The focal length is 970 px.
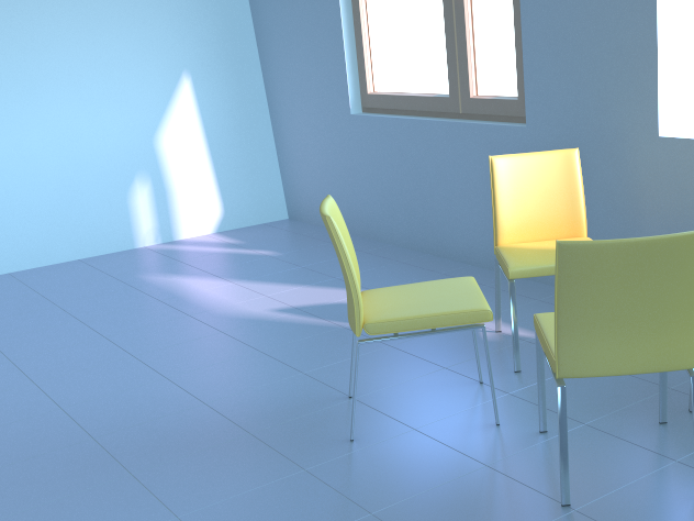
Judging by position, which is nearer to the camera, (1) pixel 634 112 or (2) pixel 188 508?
(2) pixel 188 508

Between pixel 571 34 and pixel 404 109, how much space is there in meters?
1.37

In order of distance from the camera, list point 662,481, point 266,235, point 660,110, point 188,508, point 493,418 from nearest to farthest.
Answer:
1. point 662,481
2. point 188,508
3. point 493,418
4. point 660,110
5. point 266,235

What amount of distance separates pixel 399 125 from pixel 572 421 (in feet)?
8.36

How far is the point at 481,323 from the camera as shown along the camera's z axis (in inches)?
114

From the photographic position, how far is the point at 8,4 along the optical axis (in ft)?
18.3

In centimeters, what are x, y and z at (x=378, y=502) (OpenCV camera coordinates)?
(8, 64, 257)

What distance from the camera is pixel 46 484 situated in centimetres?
292

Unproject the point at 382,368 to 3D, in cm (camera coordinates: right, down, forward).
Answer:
(13, 40, 355)

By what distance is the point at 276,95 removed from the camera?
6238 millimetres

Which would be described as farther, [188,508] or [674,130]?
[674,130]

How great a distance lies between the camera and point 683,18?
142 inches

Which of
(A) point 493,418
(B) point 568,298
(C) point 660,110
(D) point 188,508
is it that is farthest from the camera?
(C) point 660,110

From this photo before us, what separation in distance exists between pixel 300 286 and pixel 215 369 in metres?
1.12

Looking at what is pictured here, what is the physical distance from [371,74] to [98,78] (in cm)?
162

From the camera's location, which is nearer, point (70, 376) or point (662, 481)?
point (662, 481)

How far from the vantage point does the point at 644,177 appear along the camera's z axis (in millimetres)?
3753

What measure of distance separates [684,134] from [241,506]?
7.14 ft

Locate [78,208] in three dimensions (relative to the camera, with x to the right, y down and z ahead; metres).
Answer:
(-1.55, -0.30, 5.81)

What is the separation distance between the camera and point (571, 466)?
2.64m

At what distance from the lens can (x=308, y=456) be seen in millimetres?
2901

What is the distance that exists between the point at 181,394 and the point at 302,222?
287cm

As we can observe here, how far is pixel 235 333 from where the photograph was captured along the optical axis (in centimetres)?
415
